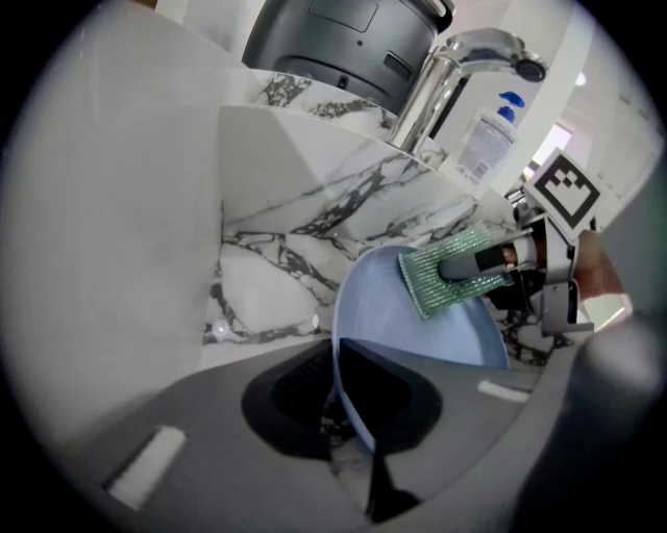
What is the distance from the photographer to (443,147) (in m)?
0.20

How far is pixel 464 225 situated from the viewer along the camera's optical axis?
0.26 meters

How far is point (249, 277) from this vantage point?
5.39 inches

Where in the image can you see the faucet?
(444, 87)

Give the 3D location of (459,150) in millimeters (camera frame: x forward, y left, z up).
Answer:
(179, -198, 184)

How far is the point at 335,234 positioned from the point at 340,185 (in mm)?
71

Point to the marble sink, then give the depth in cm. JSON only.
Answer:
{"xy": [274, 264], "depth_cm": 15.6}

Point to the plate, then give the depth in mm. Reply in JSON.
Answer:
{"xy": [422, 329], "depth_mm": 152}

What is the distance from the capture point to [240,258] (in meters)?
0.15

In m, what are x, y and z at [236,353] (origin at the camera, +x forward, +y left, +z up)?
(0.094, 0.073, -0.066)

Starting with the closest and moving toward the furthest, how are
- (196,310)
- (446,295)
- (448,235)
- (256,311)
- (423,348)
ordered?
(196,310) → (256,311) → (423,348) → (446,295) → (448,235)

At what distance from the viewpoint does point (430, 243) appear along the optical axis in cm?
28.6

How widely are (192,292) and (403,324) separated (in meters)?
0.19

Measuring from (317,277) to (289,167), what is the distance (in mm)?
112

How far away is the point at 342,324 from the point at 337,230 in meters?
0.13

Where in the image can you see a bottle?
(489, 135)

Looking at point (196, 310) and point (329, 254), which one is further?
point (329, 254)

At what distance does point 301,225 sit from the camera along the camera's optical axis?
186 millimetres

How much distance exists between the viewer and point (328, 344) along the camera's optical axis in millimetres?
102

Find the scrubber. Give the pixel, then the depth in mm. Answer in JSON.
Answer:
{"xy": [427, 285], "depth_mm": 179}

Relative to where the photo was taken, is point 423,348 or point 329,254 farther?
point 329,254

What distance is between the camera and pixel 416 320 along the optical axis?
0.15 metres
